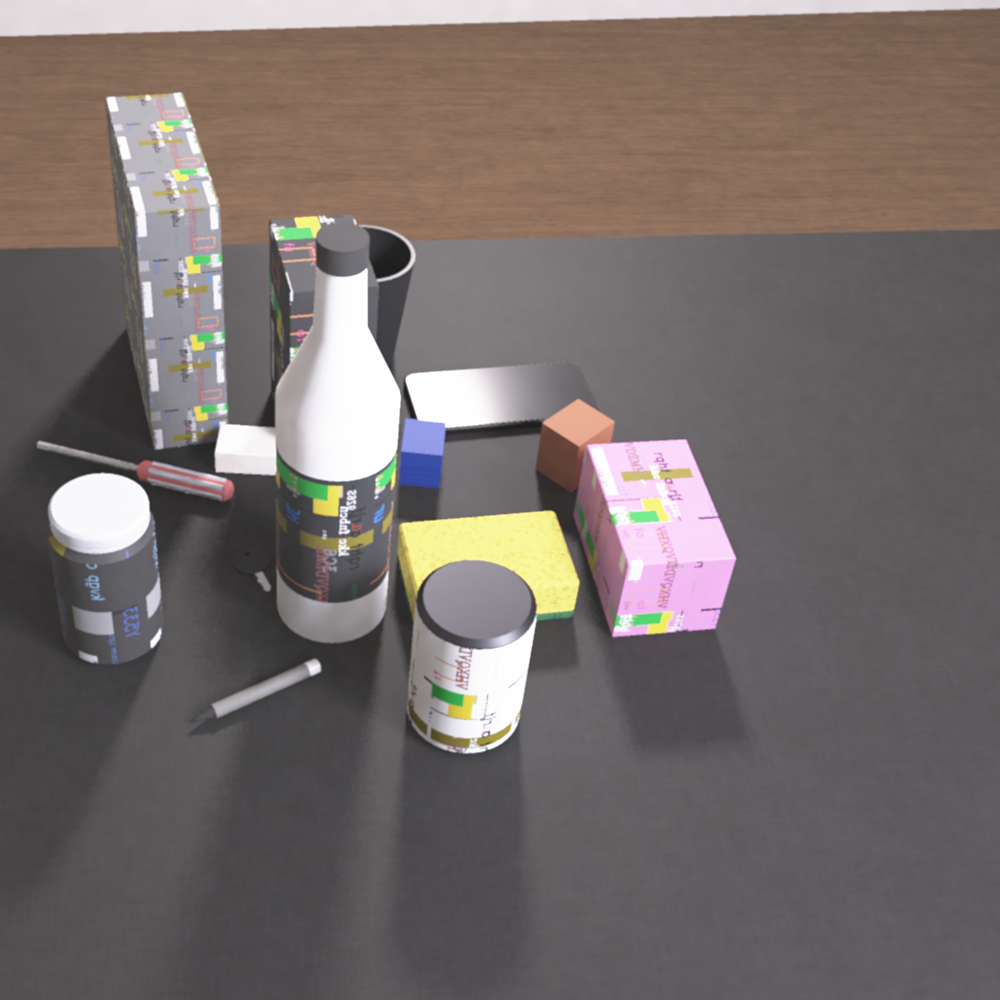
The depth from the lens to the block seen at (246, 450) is one hundred ten centimetres.
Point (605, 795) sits ninety-three centimetres from the camera.
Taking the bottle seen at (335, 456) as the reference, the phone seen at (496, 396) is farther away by thirty-one centimetres.
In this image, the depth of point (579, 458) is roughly one hundred eleven centimetres.
